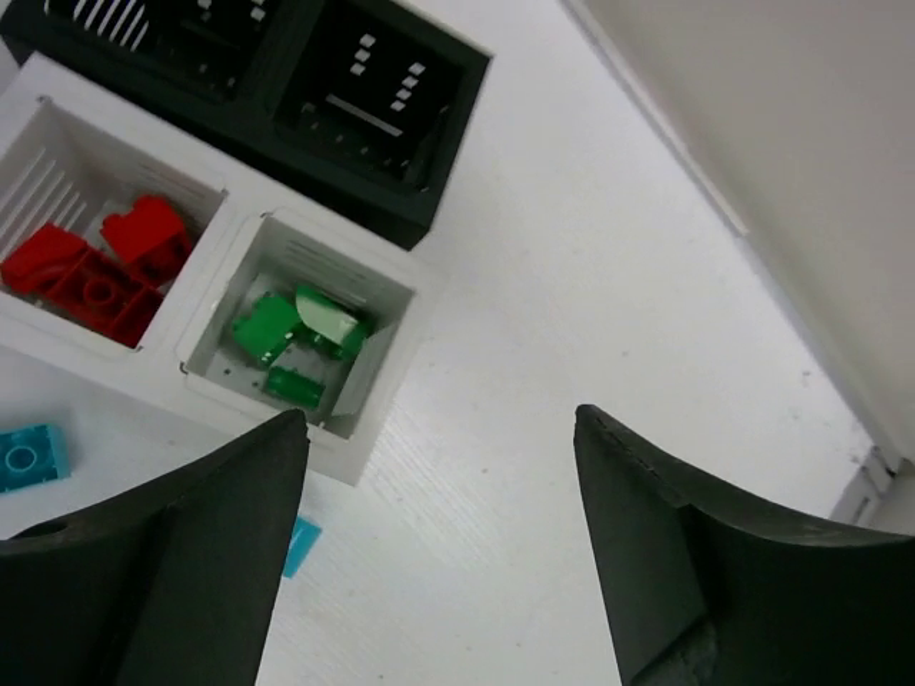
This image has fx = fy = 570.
the white container at pixel <80, 150> L-R distance from jaws:
left 16.7 cm
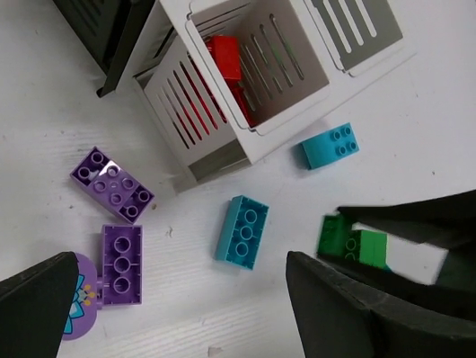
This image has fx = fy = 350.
the small teal brick at pixel <239, 242> L-R distance from jaws:
right 4.9 cm
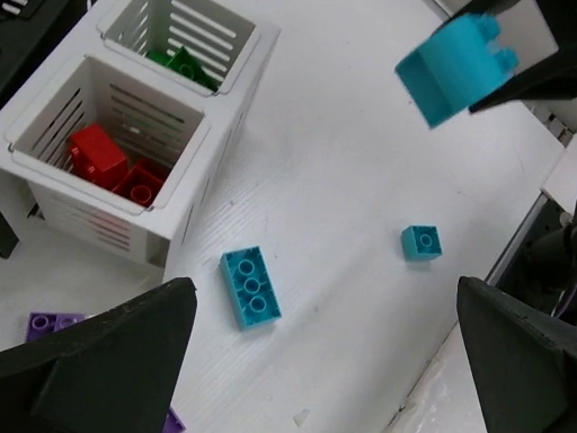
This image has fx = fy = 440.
the white container at pixel <162, 118> L-R distance from jaws:
left 11.2 cm
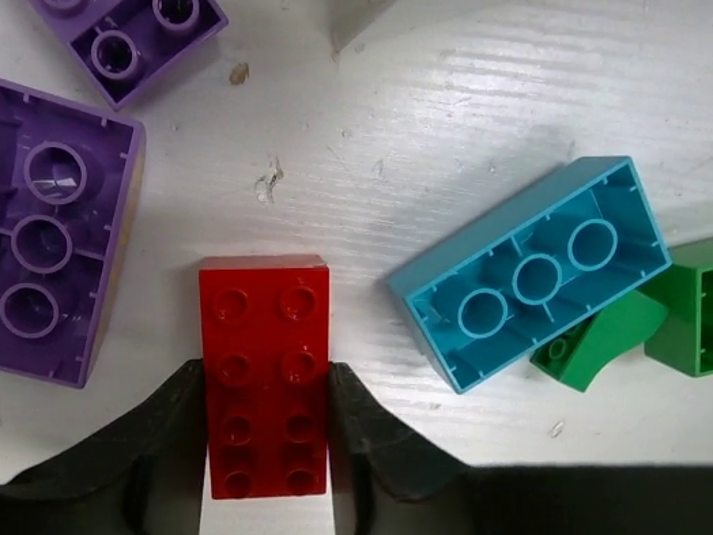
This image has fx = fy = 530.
the green brick at pixel <576, 355> L-R distance from jaws:
right 8.6 cm
